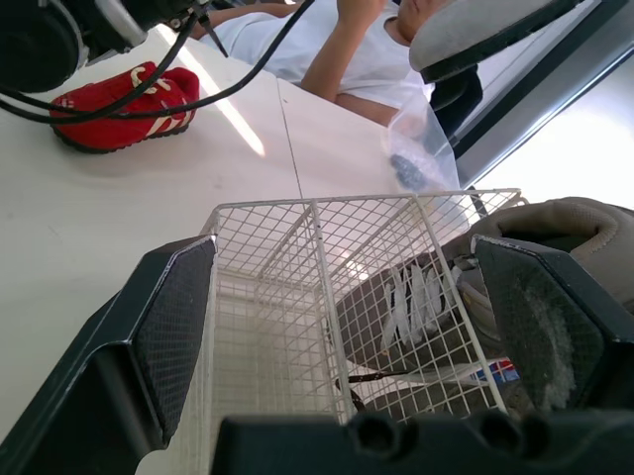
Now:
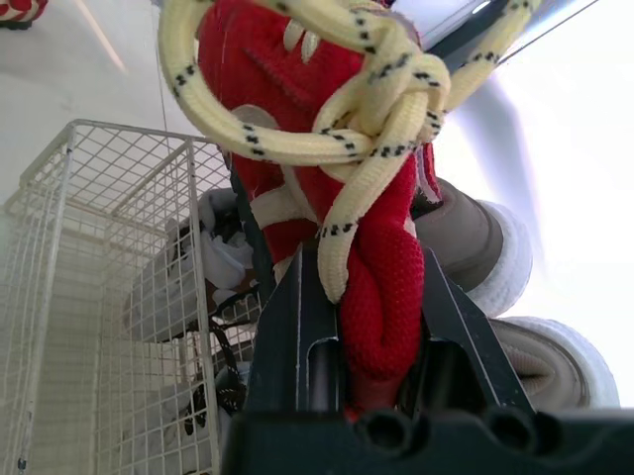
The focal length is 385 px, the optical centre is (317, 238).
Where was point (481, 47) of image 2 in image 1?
moved
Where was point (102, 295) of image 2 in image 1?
[257, 352]
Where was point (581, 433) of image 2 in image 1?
on the gripper
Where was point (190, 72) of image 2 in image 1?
moved
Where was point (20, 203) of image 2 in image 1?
hidden
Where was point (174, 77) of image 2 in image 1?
moved
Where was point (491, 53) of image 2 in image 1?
moved
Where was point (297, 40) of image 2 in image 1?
moved
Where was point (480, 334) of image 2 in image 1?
on the gripper
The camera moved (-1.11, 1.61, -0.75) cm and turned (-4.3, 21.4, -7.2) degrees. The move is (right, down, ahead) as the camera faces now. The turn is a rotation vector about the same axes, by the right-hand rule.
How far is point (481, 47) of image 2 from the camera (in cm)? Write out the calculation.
Match in image 1: it moved, so can't triangulate
Depth: about 6.5 cm
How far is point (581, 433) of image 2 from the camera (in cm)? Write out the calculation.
Match in image 1: it moves with the camera, so can't triangulate
Depth: about 4.7 cm
